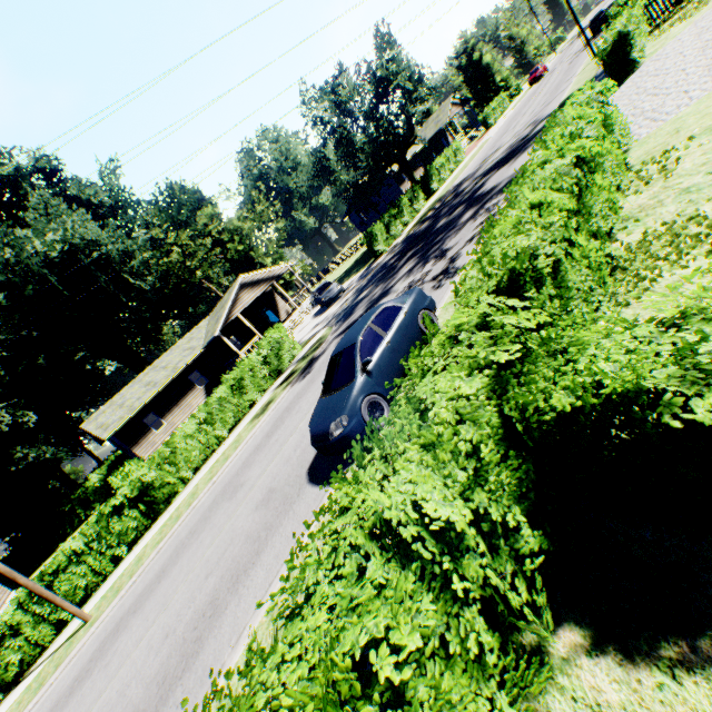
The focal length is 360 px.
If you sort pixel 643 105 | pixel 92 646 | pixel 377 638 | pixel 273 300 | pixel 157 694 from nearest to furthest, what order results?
pixel 377 638, pixel 157 694, pixel 92 646, pixel 643 105, pixel 273 300

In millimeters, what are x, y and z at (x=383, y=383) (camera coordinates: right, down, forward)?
(597, 597, 7793)

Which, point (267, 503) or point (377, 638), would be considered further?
point (267, 503)

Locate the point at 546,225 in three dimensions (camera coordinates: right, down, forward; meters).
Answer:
(2.72, -1.87, 5.08)

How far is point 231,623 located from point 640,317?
8275 mm

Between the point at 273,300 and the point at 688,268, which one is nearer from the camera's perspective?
the point at 688,268

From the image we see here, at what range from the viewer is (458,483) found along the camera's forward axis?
2703 millimetres

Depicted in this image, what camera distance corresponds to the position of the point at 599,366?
2.81 metres

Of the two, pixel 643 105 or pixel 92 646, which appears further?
pixel 643 105

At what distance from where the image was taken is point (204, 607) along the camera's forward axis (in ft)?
24.4

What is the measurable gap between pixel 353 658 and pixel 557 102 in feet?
104

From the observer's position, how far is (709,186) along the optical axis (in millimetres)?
5887

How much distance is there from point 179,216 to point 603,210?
52506 millimetres

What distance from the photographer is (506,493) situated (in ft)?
10.3

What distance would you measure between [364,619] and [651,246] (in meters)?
7.06

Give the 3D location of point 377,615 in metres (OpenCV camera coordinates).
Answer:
(0.13, 1.57, 2.15)

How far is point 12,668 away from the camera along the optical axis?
12.3 metres

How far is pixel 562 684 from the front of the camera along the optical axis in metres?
2.77

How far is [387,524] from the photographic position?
8.40ft

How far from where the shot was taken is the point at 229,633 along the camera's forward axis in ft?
20.3

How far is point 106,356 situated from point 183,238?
19.3 metres

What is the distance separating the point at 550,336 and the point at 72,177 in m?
63.4

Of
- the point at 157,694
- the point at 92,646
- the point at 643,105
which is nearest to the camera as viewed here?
the point at 157,694
